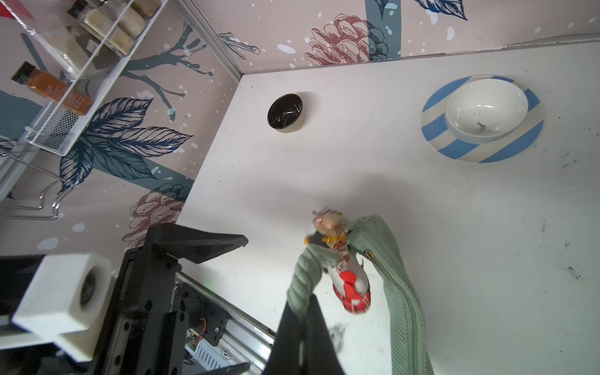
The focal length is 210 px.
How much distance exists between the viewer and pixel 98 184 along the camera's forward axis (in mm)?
596

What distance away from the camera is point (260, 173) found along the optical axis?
2.103 ft

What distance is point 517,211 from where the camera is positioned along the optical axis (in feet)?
1.209

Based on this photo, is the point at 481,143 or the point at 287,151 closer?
the point at 481,143

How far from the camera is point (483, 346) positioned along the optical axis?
33.0cm

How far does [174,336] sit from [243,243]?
94mm

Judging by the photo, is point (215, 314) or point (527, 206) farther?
point (215, 314)

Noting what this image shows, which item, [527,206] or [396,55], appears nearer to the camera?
[527,206]

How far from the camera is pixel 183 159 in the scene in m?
0.788

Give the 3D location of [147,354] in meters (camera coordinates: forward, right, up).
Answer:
(0.168, -0.123, -0.126)

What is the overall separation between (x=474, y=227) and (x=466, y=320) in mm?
148

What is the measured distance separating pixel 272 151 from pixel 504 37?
633mm

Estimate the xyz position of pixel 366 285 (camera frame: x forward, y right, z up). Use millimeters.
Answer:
(229, 71, -102)

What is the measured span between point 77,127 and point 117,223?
0.307 metres

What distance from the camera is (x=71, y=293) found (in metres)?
0.109

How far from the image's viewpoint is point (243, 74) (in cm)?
90.9

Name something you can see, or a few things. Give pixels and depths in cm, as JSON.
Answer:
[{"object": "sage-green ribbed-fabric strap", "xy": [300, 275], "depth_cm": 9.2}]

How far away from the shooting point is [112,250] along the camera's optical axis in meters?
0.655
